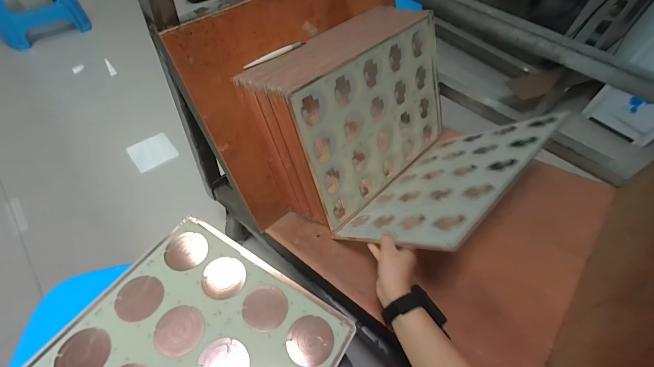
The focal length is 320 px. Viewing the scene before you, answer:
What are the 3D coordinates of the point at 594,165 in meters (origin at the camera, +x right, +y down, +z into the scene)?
(0.613, -0.041, 0.735)

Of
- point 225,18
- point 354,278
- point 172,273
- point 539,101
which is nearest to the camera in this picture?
point 172,273

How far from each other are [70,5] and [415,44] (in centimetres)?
164.7

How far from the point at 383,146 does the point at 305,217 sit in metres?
0.25

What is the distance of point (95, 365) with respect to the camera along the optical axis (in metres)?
0.41

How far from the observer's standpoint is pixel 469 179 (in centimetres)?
58.0

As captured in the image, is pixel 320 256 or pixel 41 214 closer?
pixel 320 256

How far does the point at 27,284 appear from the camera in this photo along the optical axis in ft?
2.85

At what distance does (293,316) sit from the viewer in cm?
46.1

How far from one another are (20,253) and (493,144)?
4.198 feet

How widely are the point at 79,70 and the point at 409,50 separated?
1643 millimetres

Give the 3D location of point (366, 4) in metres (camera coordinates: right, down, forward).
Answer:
(0.096, -0.436, 0.780)

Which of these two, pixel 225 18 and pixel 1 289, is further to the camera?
pixel 1 289

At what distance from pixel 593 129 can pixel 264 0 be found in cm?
139.1

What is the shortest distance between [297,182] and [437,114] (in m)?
0.45

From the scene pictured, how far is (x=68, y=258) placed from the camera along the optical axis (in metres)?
0.93

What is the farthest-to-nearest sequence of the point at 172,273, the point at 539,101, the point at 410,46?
the point at 539,101
the point at 410,46
the point at 172,273

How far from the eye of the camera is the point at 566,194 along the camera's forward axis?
67.2 centimetres

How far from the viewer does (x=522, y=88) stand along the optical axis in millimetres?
1275

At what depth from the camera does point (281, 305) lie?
1.538ft

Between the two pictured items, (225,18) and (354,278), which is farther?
(354,278)

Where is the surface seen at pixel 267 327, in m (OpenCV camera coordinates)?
(-0.084, 0.202, 0.450)

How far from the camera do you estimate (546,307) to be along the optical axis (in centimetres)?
56.8
